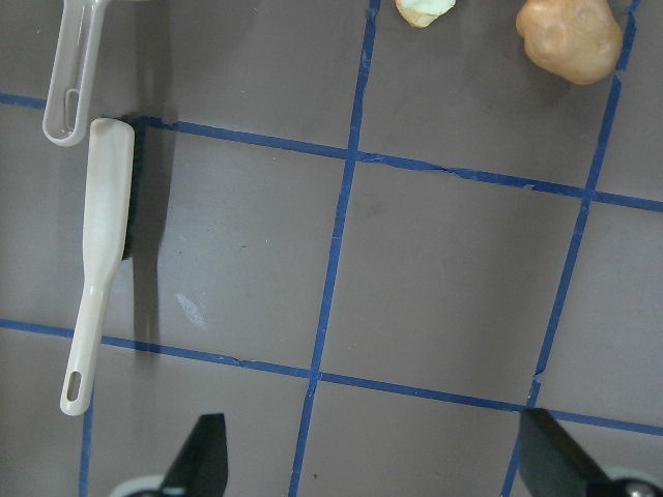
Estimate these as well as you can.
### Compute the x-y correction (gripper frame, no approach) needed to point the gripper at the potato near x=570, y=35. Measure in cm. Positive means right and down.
[18.5, -20.7]

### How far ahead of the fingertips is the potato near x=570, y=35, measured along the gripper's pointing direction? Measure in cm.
26.6

